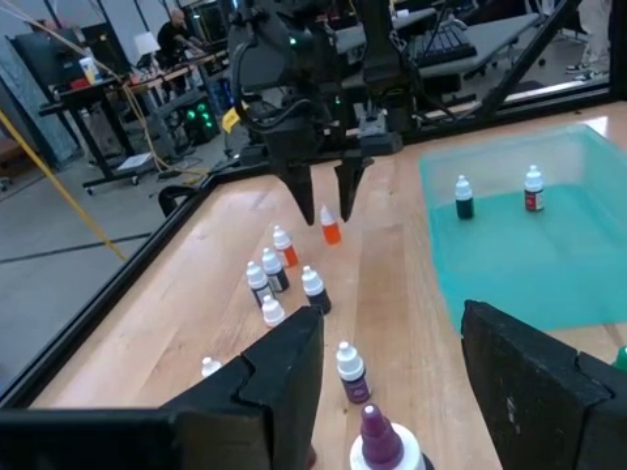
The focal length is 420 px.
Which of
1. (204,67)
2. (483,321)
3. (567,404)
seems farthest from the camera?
(204,67)

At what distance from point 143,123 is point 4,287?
6.037ft

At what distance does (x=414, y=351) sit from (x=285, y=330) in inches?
10.12

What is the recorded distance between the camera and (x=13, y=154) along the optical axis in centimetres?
529.8

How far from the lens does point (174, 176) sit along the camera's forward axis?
3971 millimetres

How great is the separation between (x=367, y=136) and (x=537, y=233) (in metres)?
0.195

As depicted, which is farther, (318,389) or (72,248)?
(72,248)

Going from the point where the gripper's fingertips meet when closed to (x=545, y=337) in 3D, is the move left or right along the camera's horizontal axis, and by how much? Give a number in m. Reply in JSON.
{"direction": "right", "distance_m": 0.025}

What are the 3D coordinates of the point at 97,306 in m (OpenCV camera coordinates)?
(-0.250, 0.083, 0.512)

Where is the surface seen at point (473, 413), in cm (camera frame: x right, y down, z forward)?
(10.2, 11.4, 26.0)

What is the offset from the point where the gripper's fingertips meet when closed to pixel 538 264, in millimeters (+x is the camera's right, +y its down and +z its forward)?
(121, -2, 144)

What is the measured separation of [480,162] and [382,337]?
9.82 inches

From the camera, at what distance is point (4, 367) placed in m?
2.169

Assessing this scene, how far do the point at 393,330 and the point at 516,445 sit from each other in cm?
27.7

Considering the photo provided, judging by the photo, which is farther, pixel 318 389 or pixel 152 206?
pixel 152 206

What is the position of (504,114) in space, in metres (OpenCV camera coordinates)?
(0.320, -0.202, 0.681)

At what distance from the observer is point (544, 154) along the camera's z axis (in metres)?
0.454

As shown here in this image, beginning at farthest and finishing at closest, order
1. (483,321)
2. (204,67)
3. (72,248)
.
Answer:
1. (204,67)
2. (72,248)
3. (483,321)

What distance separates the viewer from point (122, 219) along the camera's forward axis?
3384 mm

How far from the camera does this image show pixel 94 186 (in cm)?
441.9

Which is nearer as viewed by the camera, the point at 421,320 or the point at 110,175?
the point at 421,320

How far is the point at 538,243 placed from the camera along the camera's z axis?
0.388 m

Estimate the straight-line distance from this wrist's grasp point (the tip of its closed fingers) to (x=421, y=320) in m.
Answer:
0.255

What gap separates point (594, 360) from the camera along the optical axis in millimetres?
67

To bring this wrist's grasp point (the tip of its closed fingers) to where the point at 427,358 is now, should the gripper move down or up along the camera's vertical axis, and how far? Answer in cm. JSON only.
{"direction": "down", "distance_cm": 7.3}

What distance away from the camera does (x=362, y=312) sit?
37.9 cm

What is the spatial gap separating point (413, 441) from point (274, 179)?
2.121 feet
